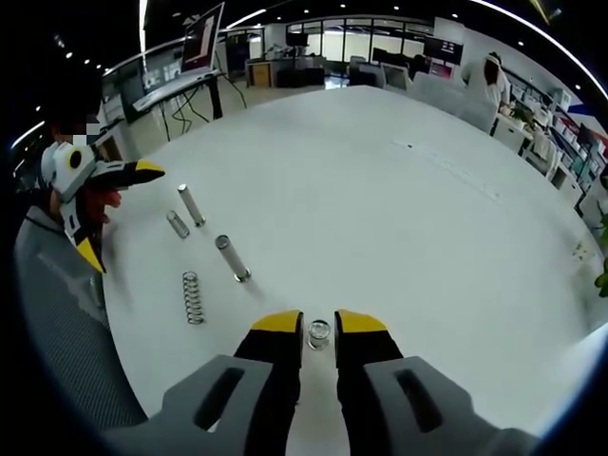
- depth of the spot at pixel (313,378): 0.124 meters
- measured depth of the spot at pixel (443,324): 0.145 meters
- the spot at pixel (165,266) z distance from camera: 0.187 meters
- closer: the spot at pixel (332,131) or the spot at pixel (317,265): the spot at pixel (317,265)
